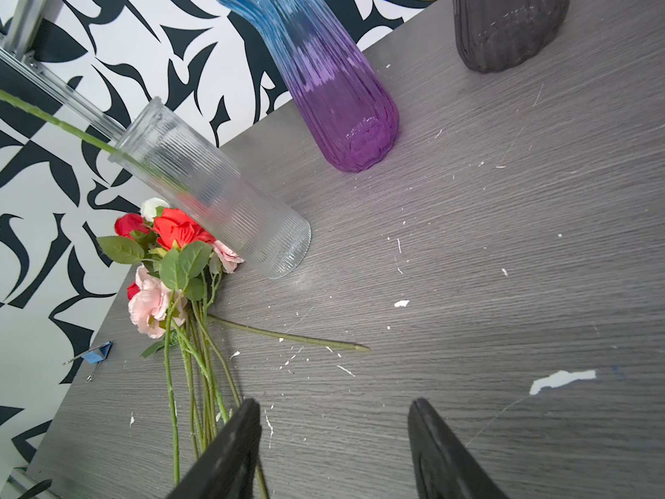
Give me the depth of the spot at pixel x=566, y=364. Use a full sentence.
Measured from the camera, the spot at pixel x=566, y=364 is 16.2 cm away.

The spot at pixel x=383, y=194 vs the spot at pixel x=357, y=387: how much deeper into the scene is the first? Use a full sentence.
From the camera, the spot at pixel x=383, y=194 is more distant than the spot at pixel x=357, y=387 by 9.1 cm.

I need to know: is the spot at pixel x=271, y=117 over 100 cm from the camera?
nope

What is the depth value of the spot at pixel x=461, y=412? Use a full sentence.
The depth of the spot at pixel x=461, y=412 is 18.0 cm.

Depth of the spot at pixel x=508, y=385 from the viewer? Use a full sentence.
The image puts the spot at pixel x=508, y=385 at a depth of 17.3 cm.

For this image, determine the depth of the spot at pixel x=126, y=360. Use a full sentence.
Measured from the camera, the spot at pixel x=126, y=360 is 49.1 cm away.

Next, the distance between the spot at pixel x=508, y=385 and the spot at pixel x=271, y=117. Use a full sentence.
The real-world distance between the spot at pixel x=508, y=385 and the spot at pixel x=271, y=117 is approximately 66.7 cm.

